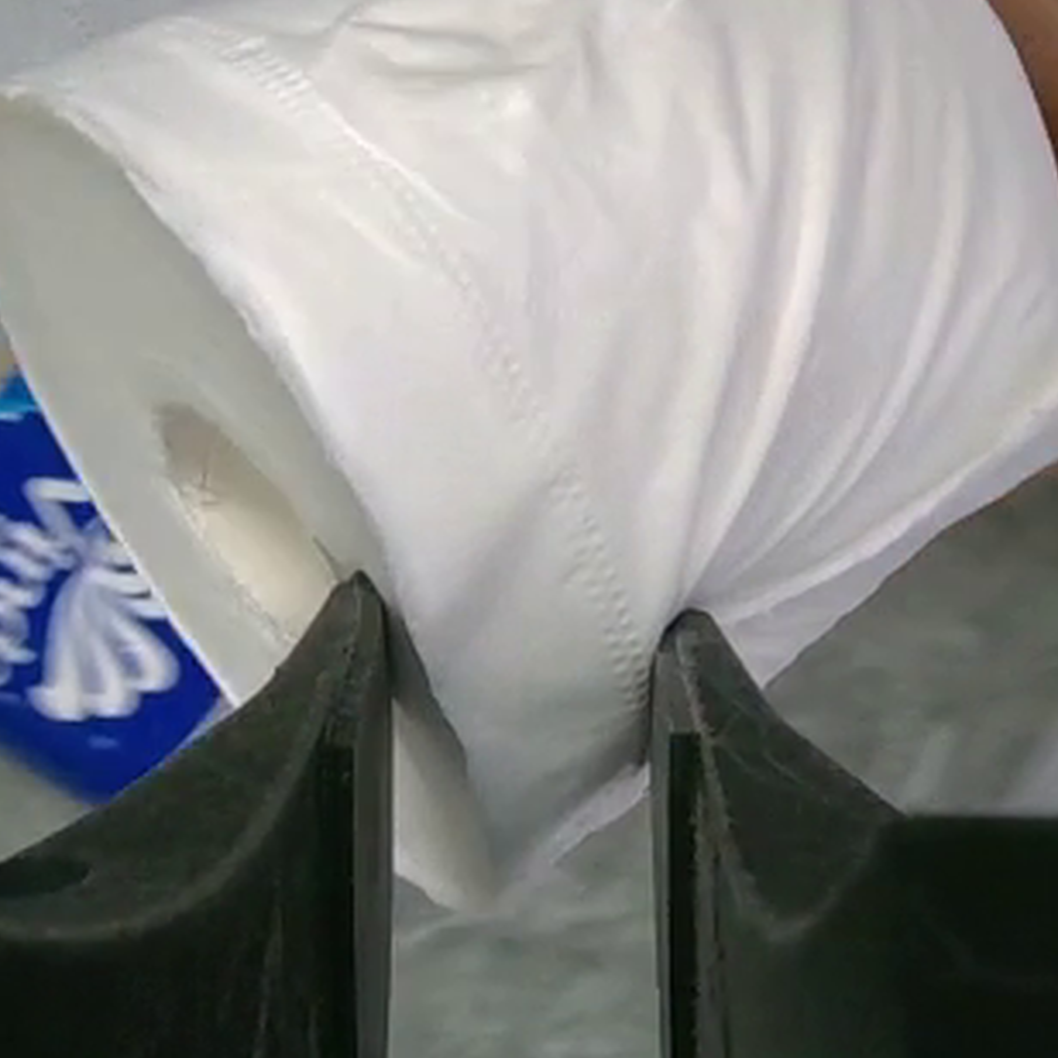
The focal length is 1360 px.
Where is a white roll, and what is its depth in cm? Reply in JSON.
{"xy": [582, 266], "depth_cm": 13.6}
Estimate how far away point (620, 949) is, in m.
0.43
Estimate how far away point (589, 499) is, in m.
0.13
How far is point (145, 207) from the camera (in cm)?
13.2
